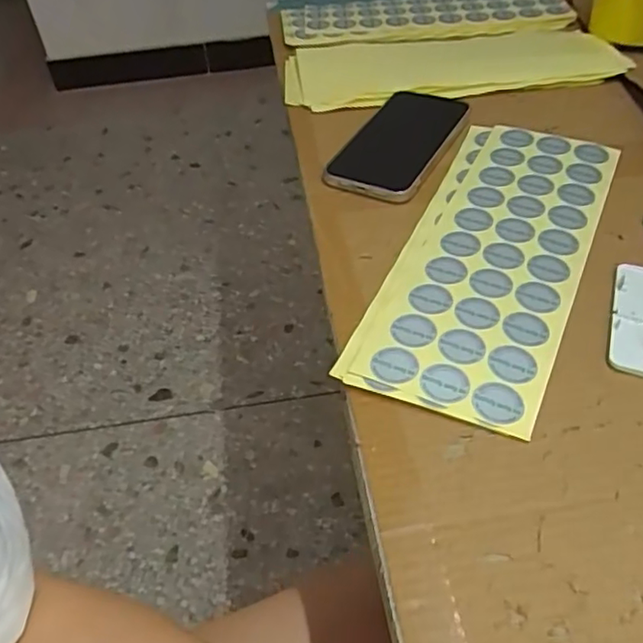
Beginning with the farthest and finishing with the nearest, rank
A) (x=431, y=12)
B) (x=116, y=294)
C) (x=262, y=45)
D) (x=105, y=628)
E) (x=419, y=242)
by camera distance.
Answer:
(x=262, y=45), (x=116, y=294), (x=431, y=12), (x=419, y=242), (x=105, y=628)

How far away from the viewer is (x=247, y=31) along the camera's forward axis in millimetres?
1976

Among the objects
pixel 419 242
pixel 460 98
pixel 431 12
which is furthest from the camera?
pixel 431 12

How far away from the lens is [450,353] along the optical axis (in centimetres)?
33.5

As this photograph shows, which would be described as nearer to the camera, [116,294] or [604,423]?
[604,423]

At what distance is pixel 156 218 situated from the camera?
1603 millimetres

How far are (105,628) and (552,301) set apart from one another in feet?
0.967

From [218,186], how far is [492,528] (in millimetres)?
1596

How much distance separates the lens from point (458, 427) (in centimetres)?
30.5

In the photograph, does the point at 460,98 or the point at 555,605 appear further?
the point at 460,98

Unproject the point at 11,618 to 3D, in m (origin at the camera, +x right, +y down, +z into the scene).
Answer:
(-0.136, 0.130, 0.263)

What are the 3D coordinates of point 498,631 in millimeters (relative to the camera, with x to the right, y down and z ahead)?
(71, 125, 242)

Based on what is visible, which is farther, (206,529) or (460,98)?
(206,529)

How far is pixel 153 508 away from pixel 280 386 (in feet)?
1.105

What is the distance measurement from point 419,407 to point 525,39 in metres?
0.434

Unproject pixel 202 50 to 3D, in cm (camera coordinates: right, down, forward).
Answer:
(-43.3, -98.6, 217.9)

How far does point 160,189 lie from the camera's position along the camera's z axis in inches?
68.06

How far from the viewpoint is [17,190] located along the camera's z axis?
1738mm

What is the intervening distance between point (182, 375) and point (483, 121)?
3.024ft

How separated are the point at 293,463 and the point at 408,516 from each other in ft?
2.824

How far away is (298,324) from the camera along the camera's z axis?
1336 millimetres

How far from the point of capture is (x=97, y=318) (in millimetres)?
1384

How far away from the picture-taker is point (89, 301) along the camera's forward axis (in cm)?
143.2
